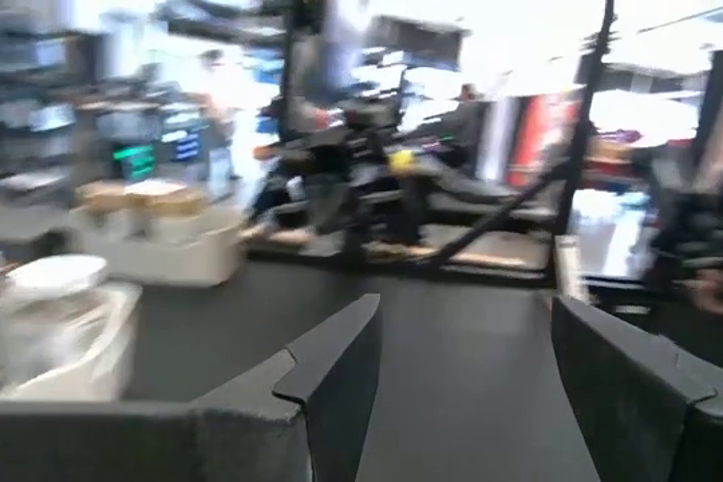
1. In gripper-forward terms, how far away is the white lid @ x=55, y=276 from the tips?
17.9 cm
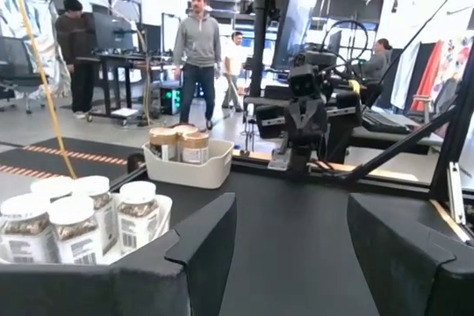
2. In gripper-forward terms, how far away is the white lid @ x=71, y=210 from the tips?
18.4 cm
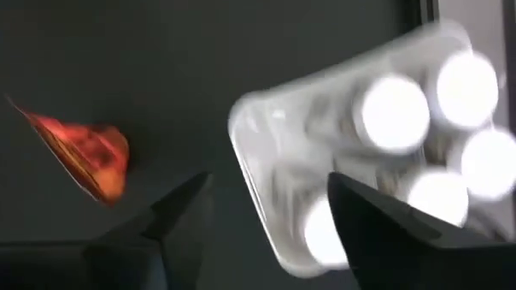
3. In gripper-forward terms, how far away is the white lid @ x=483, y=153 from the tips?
6.8 cm
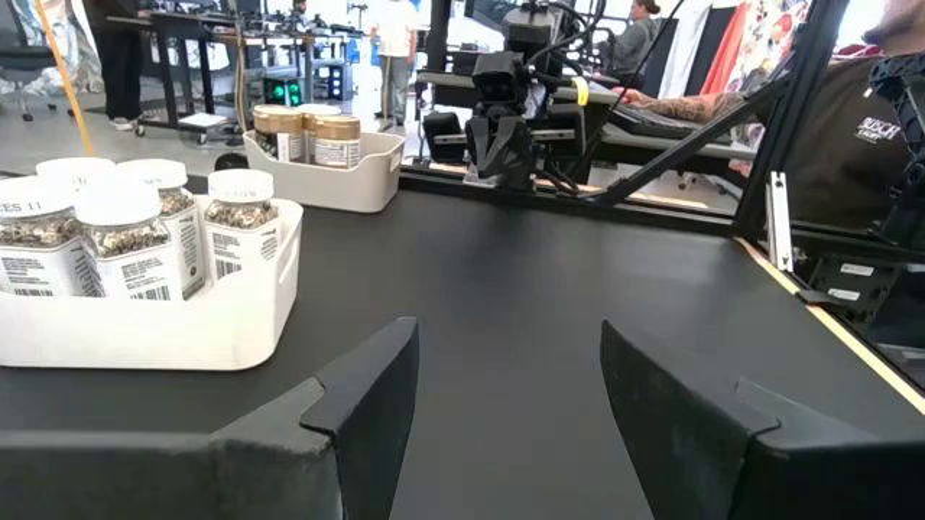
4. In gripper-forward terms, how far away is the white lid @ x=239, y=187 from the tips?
23.7 cm
